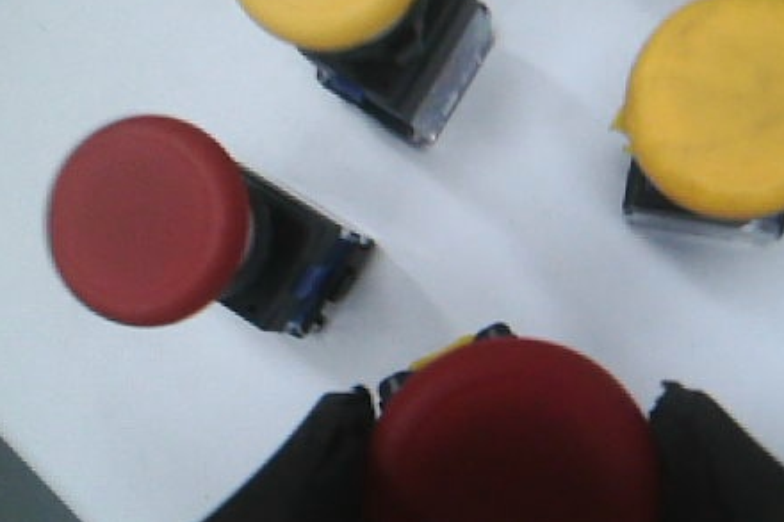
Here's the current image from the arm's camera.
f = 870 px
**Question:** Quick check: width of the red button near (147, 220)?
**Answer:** About 0.036 m.

